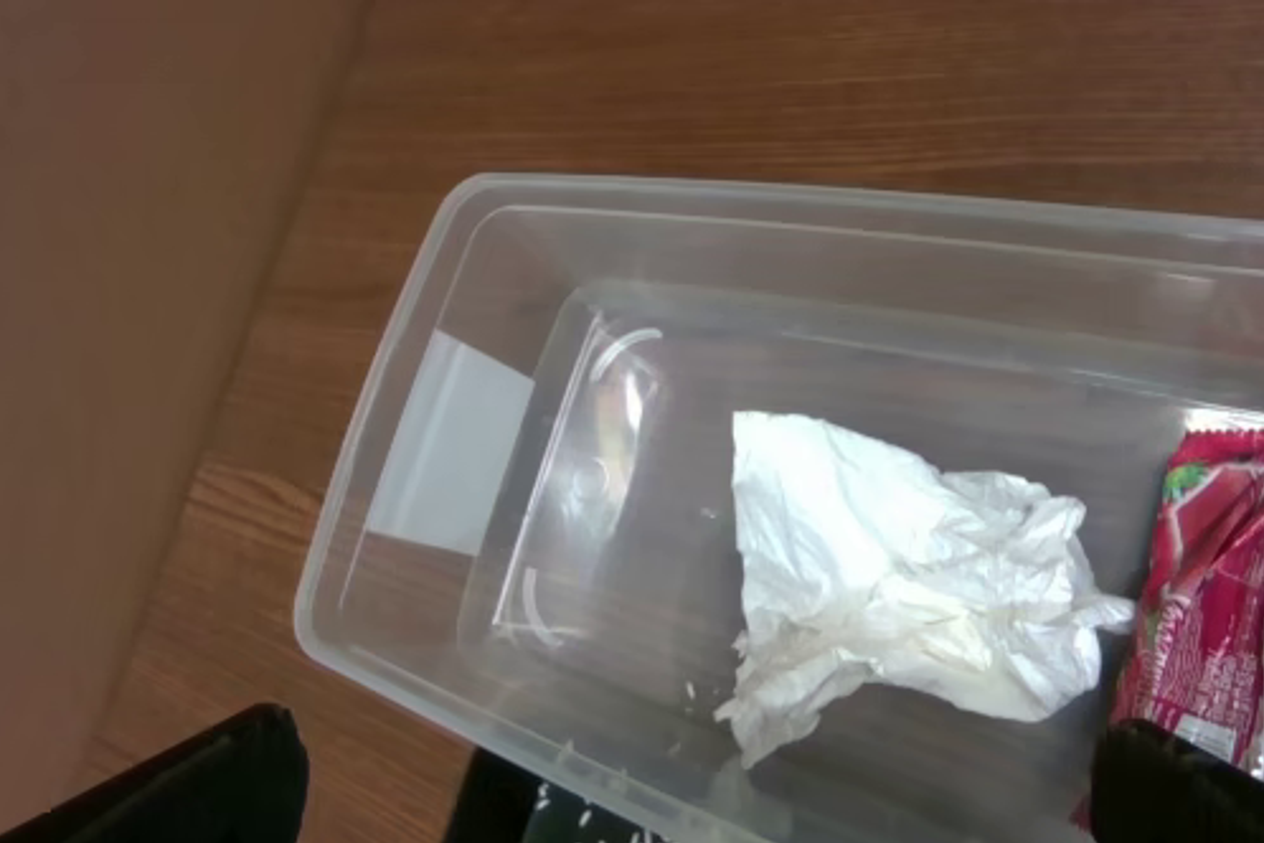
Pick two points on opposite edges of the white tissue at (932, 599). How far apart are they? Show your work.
Actual size ≈ 12.2 cm
Edge pixels: (744, 588), (1129, 611)
Size in pixels = √((1129 - 744)² + (611 - 588)²) = 386 px
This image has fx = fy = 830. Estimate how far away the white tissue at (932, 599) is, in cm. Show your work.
Distance from the camera = focal length × actual size / size in pixels = 830 × 12.2 / 386 = 26.2 cm
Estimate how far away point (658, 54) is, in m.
0.43
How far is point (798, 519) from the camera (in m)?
0.29
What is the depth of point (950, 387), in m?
0.32
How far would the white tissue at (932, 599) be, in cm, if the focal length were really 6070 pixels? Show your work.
Distance from the camera = focal length × actual size / size in pixels = 6070 × 12.2 / 386 = 191.8 cm
